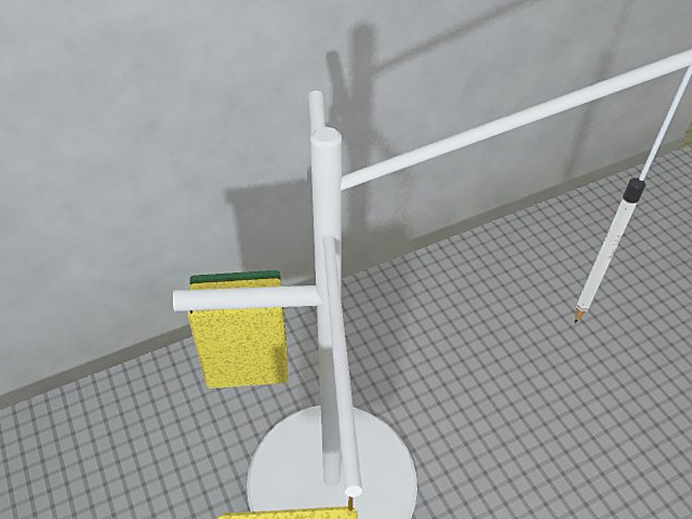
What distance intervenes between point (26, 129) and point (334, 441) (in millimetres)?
349

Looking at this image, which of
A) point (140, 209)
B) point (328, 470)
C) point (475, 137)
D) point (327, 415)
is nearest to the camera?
point (475, 137)

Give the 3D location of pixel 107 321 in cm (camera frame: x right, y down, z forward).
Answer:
(-25.9, 6.7, 73.8)

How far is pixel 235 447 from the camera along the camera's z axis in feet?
2.129

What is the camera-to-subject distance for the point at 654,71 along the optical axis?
30.6 cm

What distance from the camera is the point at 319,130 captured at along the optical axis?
1.059ft

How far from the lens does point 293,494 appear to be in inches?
23.84

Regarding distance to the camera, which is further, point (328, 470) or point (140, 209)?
point (140, 209)

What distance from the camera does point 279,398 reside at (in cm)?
68.3

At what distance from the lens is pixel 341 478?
61.6 cm

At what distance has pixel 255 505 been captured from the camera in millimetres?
599

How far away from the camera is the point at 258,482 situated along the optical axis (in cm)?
61.2

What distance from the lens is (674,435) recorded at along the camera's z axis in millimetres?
663

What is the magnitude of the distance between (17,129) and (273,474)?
1.193 ft

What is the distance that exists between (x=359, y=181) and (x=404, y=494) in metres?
0.365

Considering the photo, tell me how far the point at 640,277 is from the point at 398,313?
281 millimetres

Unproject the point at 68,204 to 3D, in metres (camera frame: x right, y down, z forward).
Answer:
(-0.249, -0.049, 0.610)

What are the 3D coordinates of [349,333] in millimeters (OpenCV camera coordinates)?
(4, 79, 736)

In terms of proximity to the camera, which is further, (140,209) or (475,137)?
(140,209)

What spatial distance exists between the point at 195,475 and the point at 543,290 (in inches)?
16.61

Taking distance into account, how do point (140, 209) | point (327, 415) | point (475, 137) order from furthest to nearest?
point (140, 209) → point (327, 415) → point (475, 137)

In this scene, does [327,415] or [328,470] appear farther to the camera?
[328,470]

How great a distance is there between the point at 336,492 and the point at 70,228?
341mm
